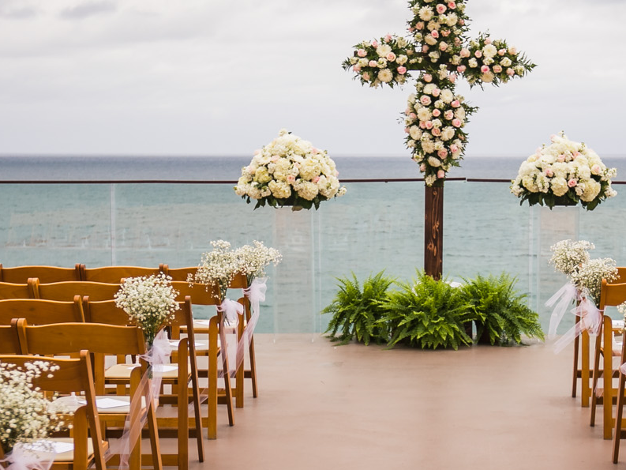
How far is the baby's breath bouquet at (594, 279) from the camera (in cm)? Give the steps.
Opposite edges: (611, 259), (582, 294)
Real span ~ 28.2 cm
Span in the image = sqrt((611 - 582)**2 + (294 - 259)**2) = 45 px
Focal length ~ 1030 px
Depth = focal length * real span / span in the image = 1030 * 28.2 / 45 = 645.5 cm
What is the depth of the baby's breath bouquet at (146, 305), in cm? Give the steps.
Opposite edges: (123, 279), (162, 328)
Real span ~ 27.2 cm
Span in the image = sqrt((162 - 123)**2 + (328 - 279)**2) = 63 px
Depth = focal length * real span / span in the image = 1030 * 27.2 / 63 = 444.7 cm
